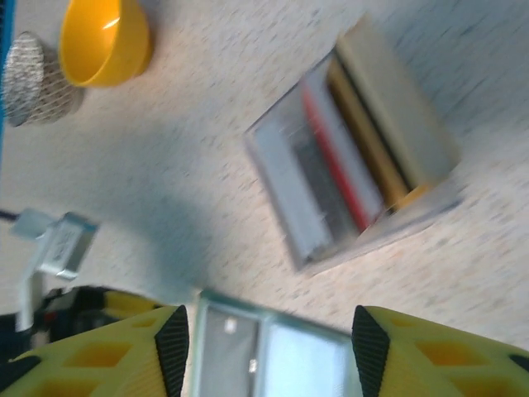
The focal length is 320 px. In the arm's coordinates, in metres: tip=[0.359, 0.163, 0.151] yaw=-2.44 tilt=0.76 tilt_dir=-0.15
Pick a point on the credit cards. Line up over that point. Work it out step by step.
Credit cards: at (347, 157)
Spot straight below the gripper: (385, 268)
Offset right in the image: about 0.000 m
Offset up in the image: about 0.062 m
Image right, in the arm's axes = (cos(yaw), sin(yaw)) = (cos(-2.44), sin(-2.44)) = (-0.764, -0.645)
Image up, in the arm's axes = (-sin(yaw), cos(yaw)) = (0.645, -0.764)
Move = offset right * image right + offset up * image up = 0.000 * (-0.764, -0.645) + 0.062 * (0.645, -0.764) = (0.040, -0.047) m
New position = tip + move = (0.359, 0.163) + (0.040, -0.047) = (0.399, 0.116) m
Length of the move = sqrt(0.040^2 + (-0.047)^2) = 0.062 m
Lined up to begin with (within 0.02 m)? 0.062 >= 0.02, so no
